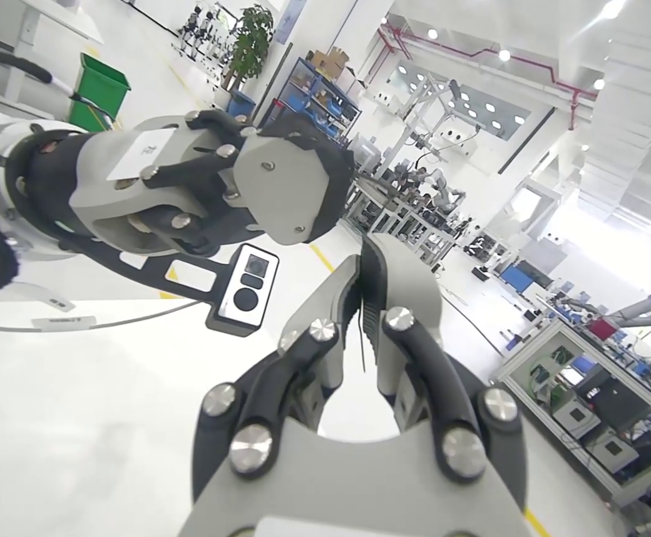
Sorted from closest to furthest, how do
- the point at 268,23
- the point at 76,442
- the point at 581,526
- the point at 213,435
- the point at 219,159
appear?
the point at 213,435 → the point at 219,159 → the point at 76,442 → the point at 581,526 → the point at 268,23

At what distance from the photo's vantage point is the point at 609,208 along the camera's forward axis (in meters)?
5.048

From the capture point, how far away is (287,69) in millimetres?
4510

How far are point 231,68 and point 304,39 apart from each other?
4.200 ft

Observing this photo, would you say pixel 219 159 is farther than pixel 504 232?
No

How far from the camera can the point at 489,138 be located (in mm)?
5672

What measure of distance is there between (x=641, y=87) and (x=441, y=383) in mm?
5638

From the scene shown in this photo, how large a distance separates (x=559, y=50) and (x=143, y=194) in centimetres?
621.1

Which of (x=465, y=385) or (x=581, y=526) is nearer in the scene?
(x=465, y=385)

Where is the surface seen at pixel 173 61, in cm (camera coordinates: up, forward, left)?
(370.8, 514.1, 265.0)

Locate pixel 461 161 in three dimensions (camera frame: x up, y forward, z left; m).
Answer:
(2.428, 5.816, -3.096)

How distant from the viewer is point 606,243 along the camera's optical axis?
5.088 metres

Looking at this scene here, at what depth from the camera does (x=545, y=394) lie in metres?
2.496

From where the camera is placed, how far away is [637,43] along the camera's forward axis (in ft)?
8.940

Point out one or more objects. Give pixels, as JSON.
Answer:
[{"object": "thin black strand", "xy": [362, 333]}]

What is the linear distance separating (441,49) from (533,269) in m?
5.331

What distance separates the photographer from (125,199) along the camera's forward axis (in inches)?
5.01

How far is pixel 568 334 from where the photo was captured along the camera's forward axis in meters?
2.380
